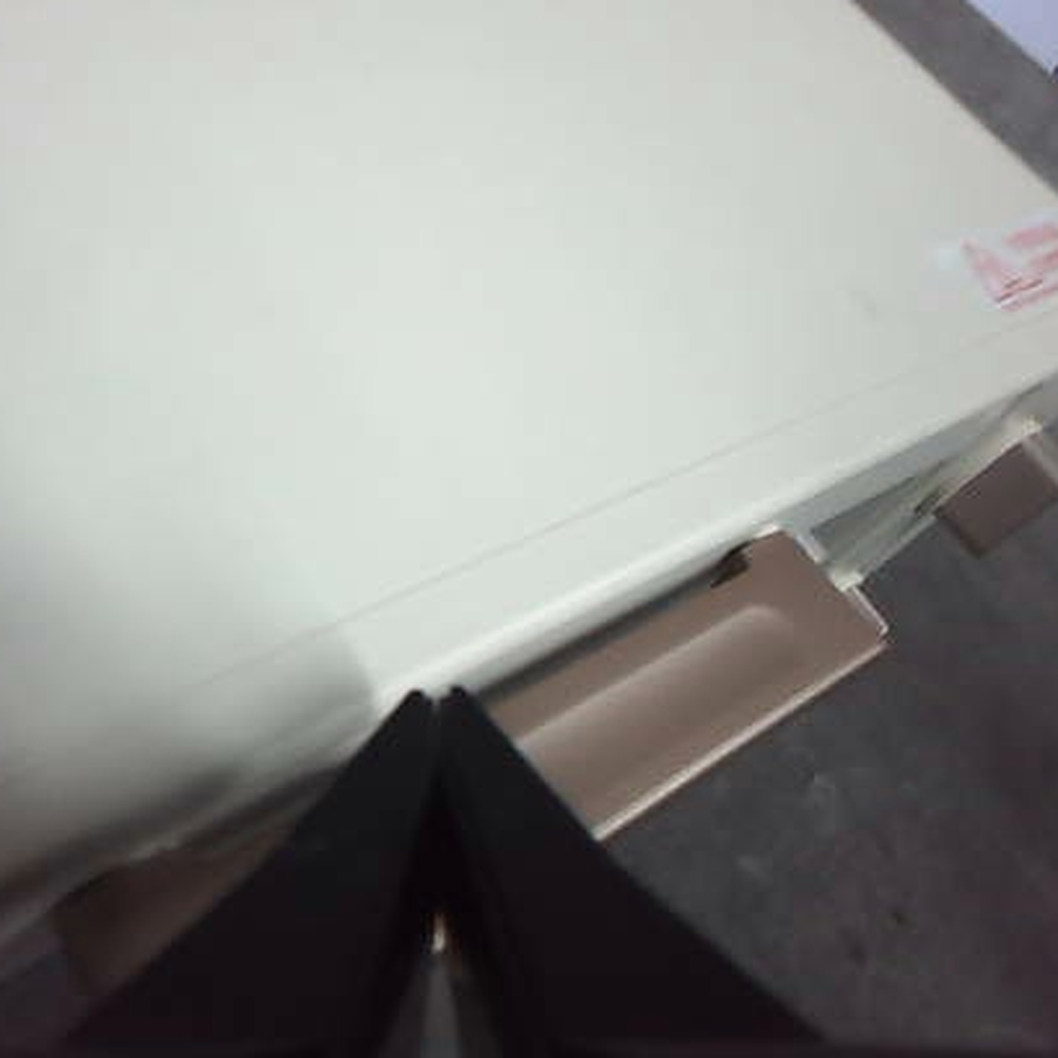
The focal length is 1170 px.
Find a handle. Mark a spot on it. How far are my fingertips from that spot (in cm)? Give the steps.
Where the fingertips would meet: at (449, 720), depth ≈ 12.3 cm
Handle: at (706, 683), depth ≈ 18.6 cm
Forward = object depth - fingertip depth = 18.6 - 12.3 = 6.3 cm
Right of the fingertips ≈ 4.1 cm
Down from the fingertips ≈ 0.9 cm
Distance = √(forward² + right² + down²) = √(6.3² + 4.1² + 0.9²) = 7.6 cm
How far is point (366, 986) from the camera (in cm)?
8.1
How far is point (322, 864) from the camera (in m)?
0.09
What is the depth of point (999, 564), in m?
0.53
